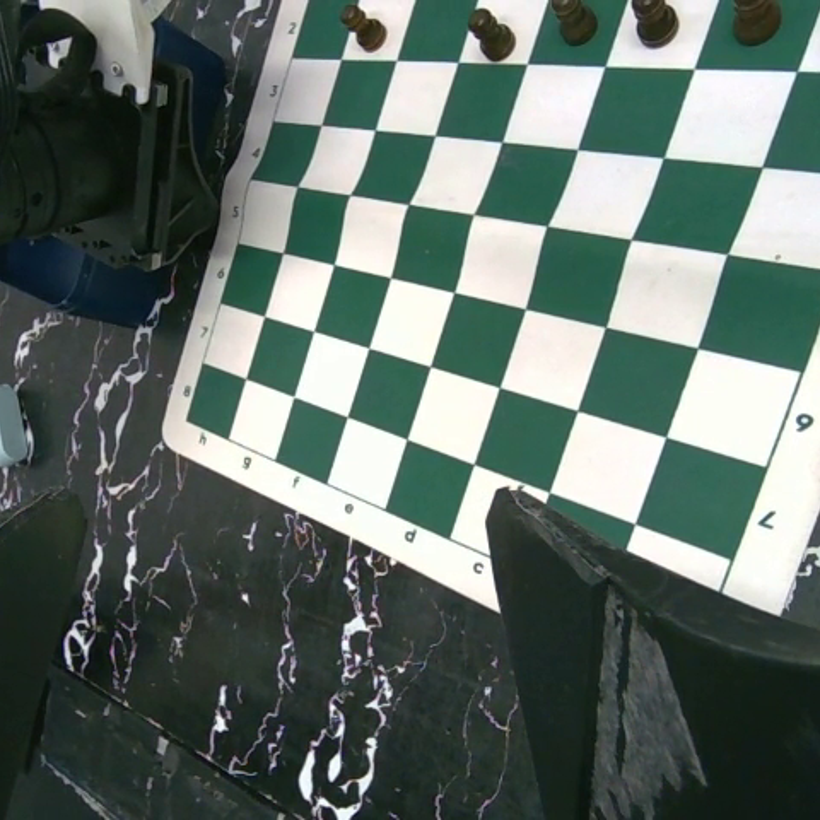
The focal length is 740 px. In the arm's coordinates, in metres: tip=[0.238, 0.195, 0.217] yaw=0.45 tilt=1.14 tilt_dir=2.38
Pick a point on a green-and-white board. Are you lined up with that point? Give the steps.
Green-and-white board: pixel (561, 257)
Going straight down, the gripper lands at: (588, 513)
Error right in the picture ≈ -0.004 m
Error up in the picture ≈ 0.112 m
Picture right, in the arm's axes = (cos(yaw), sin(yaw)) = (cos(0.45), sin(0.45)) = (0.900, 0.435)
Picture up, in the arm's axes = (-sin(yaw), cos(yaw)) = (-0.435, 0.900)
Move = error right · picture right + error up · picture up = -0.004 · (0.900, 0.435) + 0.112 · (-0.435, 0.900) = (-0.052, 0.099) m
Goal = tip + move = (0.238, 0.195) + (-0.052, 0.099) = (0.186, 0.294) m
Distance to move = √((-0.052)² + 0.099²) = 0.112 m
Lined up (within 0.02 m)? 0.112 ≥ 0.02, so no
